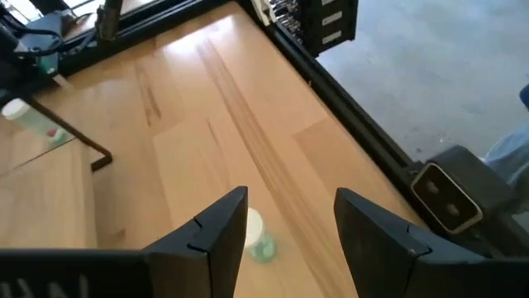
**From the jaws, how far left or right is the white cap at <15, 108>? Reply in plain English.**
For the white cap at <15, 108>: 29.1 cm to the left.

**Give the depth of the white cap at <15, 108> relative to the camera. Reply in plain English.**
Roughly 29.5 cm.

